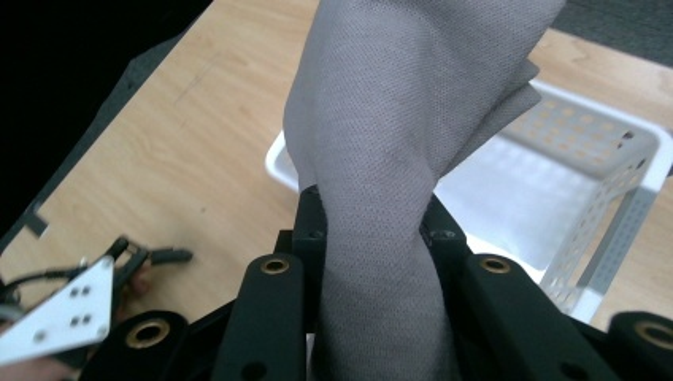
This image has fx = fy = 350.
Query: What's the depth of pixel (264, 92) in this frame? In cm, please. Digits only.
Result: 42.7
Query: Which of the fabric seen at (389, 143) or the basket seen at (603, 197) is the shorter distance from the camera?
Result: fabric
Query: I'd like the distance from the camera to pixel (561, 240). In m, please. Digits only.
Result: 0.298
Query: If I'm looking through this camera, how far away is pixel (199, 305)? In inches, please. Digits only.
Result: 14.3
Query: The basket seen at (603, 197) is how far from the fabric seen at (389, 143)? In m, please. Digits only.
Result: 0.315
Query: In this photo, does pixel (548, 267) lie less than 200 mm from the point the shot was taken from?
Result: no
